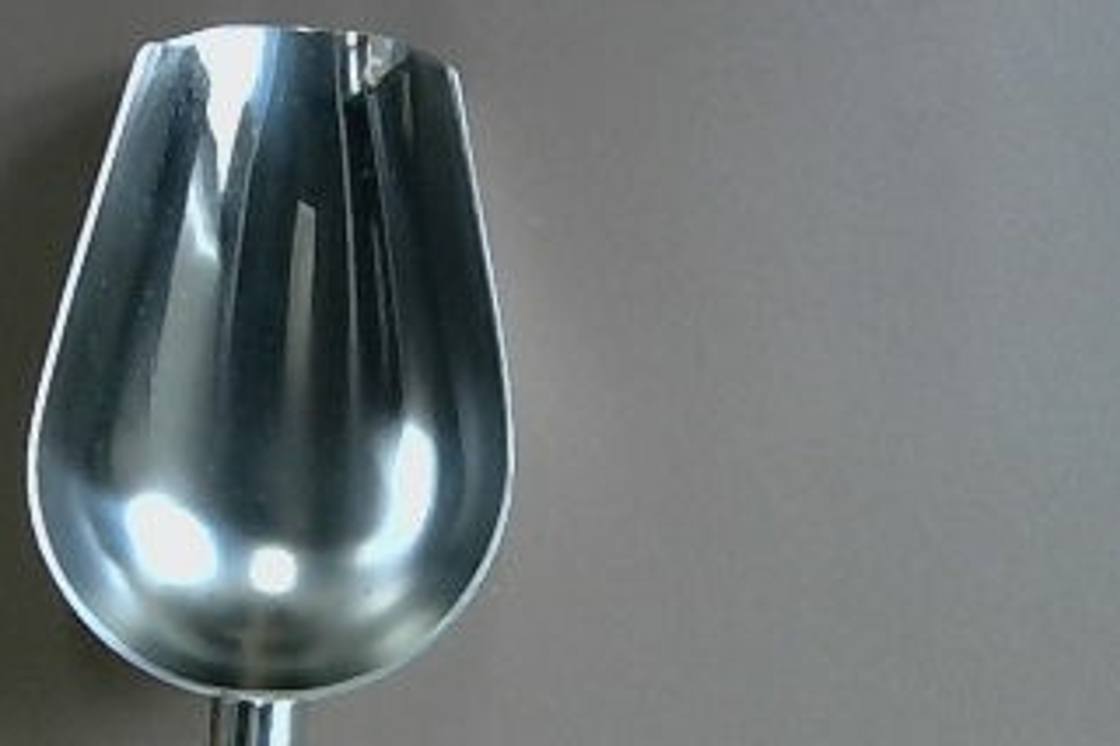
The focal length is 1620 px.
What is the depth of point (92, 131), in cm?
36.8
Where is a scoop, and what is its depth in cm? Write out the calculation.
Pixel: (274, 418)
Edge pixels: (57, 581), (477, 581)
Span in the image = 477 - 57 = 420 px
Physical span ~ 8.4 cm
Distance = focal length * physical span / span in the image = 1620 * 8.4 / 420 = 32.4 cm
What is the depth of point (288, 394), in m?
0.346
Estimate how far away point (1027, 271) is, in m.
0.359
